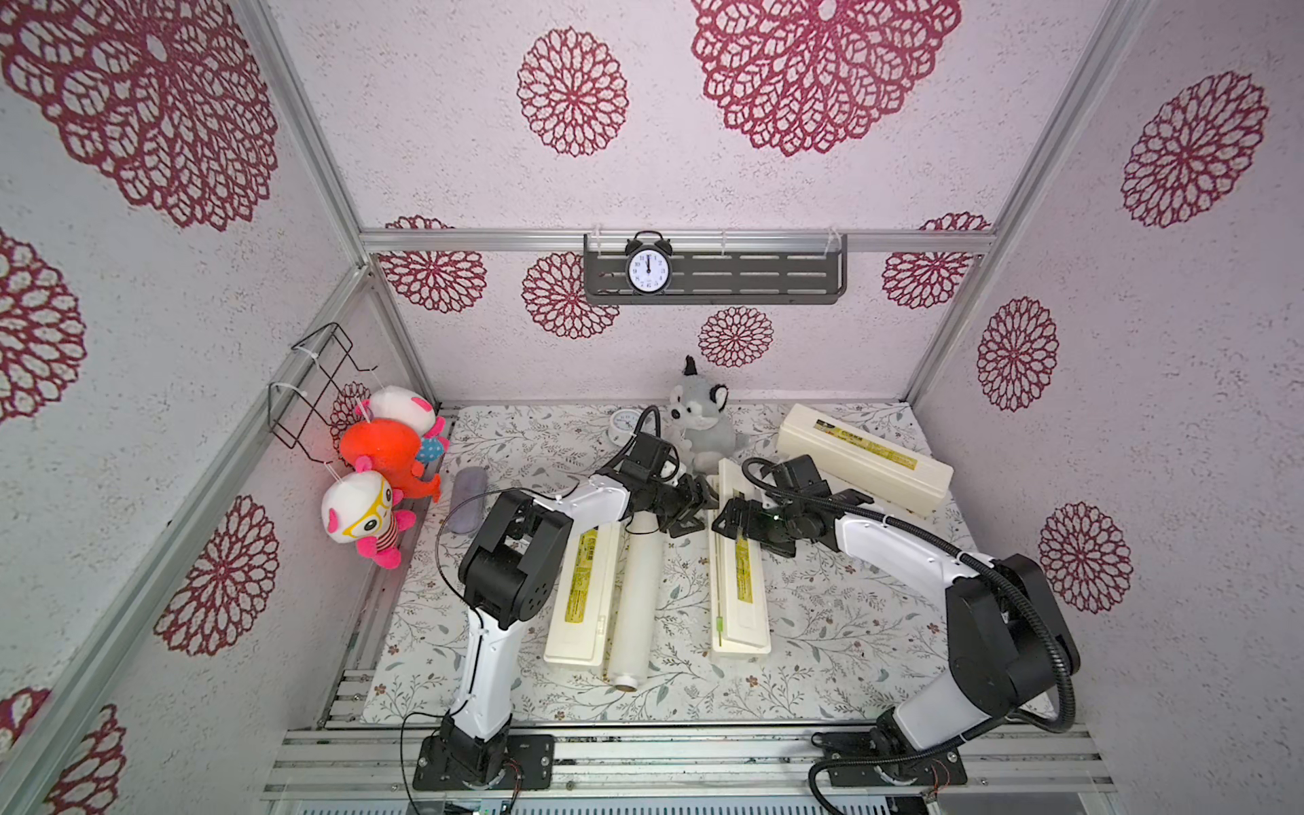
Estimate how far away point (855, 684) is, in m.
0.831
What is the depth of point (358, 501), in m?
0.817
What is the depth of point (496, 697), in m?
0.628
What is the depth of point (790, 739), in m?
0.791
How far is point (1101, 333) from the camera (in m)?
0.764
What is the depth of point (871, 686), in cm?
82.9
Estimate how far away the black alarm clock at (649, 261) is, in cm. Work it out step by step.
Actual size ≈ 12.0 cm
Endpoints: (649, 229), (649, 293)
Size in the image = 293 − 229 = 64 px
Focal length ≈ 510 px
Distance = focal length × actual size / size in the image = 510 × 12.0 / 64 = 95.6 cm
